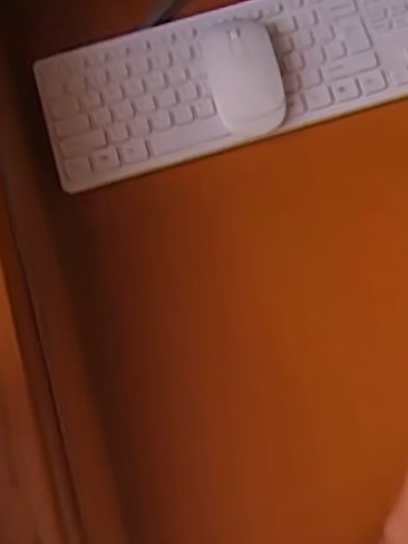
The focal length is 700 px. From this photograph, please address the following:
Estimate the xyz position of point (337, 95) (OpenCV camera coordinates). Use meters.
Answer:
(0.116, -0.153, 0.601)

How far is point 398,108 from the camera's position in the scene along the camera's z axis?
0.602 metres

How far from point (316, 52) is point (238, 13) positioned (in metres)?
0.079

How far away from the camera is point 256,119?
1.925 feet

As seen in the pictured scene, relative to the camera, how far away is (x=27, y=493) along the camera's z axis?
0.405 meters

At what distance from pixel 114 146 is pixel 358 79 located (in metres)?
0.217

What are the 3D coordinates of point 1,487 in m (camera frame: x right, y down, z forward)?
(-0.110, 0.120, 0.404)

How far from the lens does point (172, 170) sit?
0.617 meters

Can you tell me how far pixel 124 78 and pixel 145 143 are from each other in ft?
0.207

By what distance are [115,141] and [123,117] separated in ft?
0.073

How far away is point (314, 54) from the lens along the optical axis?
2.013ft

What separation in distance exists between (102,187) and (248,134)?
13.2 centimetres

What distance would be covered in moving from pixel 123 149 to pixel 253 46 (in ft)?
0.460

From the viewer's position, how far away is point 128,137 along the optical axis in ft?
2.020

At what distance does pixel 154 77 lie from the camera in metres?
0.629

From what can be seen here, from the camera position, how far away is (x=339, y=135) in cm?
61.1

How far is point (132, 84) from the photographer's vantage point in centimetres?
62.8

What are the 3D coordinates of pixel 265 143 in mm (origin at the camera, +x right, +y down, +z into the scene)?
(55, -112, 611)
